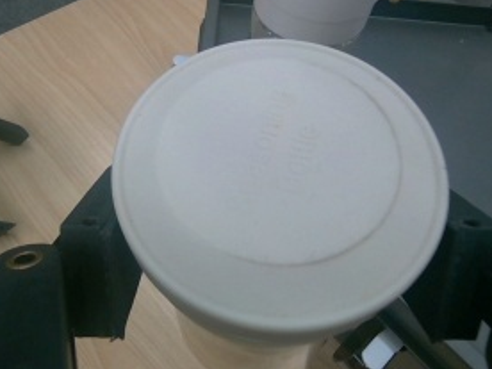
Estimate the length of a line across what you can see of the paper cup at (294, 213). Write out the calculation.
Real span ≈ 6.2 cm
Edges: (183, 61), (369, 316)
Span in pixels = √((369 - 183)² + (316 - 61)²) = 316 px
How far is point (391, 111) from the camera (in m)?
0.081
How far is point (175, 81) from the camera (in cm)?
8.5
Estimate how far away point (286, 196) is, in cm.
7.1
